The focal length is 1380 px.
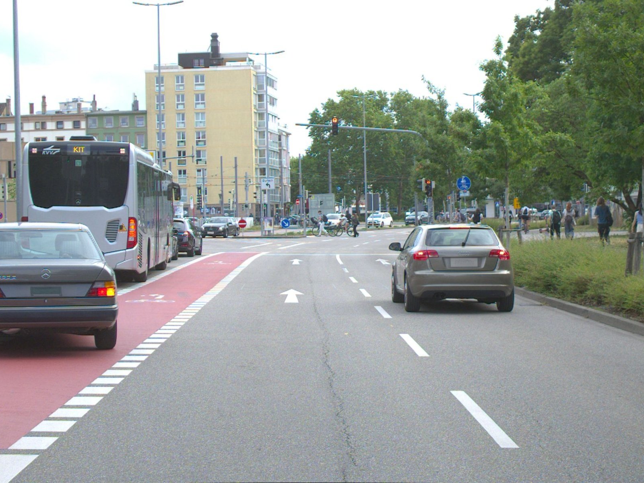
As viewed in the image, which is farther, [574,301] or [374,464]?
[574,301]

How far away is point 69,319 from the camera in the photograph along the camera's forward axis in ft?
46.9

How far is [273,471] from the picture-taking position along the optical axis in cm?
822

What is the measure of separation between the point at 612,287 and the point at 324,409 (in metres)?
12.2

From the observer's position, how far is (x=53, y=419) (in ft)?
33.6

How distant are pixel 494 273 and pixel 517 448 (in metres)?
12.4

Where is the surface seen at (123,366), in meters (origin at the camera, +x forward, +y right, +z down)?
(13.78, -1.99, 1.24)

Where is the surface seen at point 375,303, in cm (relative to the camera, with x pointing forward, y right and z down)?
(2473, 96, 110)

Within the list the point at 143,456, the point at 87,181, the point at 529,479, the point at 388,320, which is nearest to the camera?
the point at 529,479

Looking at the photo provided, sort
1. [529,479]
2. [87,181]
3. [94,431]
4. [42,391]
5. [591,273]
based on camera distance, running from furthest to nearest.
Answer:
1. [87,181]
2. [591,273]
3. [42,391]
4. [94,431]
5. [529,479]

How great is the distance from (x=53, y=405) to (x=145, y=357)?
378 centimetres

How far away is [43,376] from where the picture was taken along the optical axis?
1295 centimetres

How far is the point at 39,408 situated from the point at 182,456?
8.17ft

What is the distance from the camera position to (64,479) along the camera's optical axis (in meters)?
7.89

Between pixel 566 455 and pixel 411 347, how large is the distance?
734 centimetres

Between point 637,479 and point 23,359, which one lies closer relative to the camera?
point 637,479

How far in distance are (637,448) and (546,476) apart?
125 cm

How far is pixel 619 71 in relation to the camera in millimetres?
21226

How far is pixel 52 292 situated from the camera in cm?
1426

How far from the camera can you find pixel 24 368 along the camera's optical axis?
13681 mm

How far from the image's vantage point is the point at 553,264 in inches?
993

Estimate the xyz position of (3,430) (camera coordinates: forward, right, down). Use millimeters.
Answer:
(9676, -2241, 1323)

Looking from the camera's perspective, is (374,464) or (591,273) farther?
(591,273)
